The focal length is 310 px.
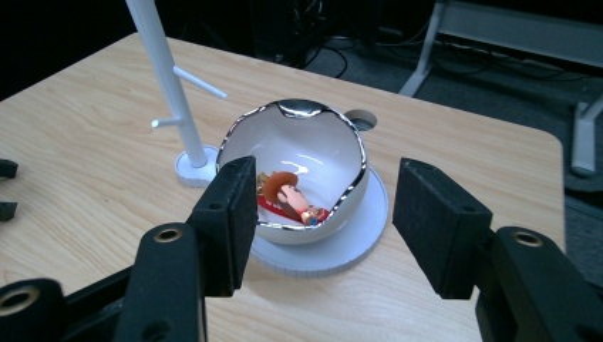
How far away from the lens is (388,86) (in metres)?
1.594

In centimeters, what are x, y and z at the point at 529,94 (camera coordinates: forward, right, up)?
(153.3, 114.4, 38.0)

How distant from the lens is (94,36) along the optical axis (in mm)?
930

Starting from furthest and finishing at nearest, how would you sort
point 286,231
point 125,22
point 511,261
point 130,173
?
point 125,22, point 130,173, point 286,231, point 511,261

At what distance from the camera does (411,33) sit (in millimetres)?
1884

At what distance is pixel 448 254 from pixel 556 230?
333 millimetres

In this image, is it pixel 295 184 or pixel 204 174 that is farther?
pixel 204 174

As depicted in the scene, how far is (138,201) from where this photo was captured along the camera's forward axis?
14.07 inches

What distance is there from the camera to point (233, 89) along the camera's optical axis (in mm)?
506

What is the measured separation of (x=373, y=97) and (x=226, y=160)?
0.282 m

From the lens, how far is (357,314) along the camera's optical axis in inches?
10.48

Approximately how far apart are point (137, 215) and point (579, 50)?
1.747 m

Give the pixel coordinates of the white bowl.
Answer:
(297,167)

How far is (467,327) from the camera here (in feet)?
0.839

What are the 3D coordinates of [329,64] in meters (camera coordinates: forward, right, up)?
(1.748, 0.160, 0.598)

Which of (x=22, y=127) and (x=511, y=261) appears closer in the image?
(x=511, y=261)

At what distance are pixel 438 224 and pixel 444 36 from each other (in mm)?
2096

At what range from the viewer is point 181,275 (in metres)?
0.056
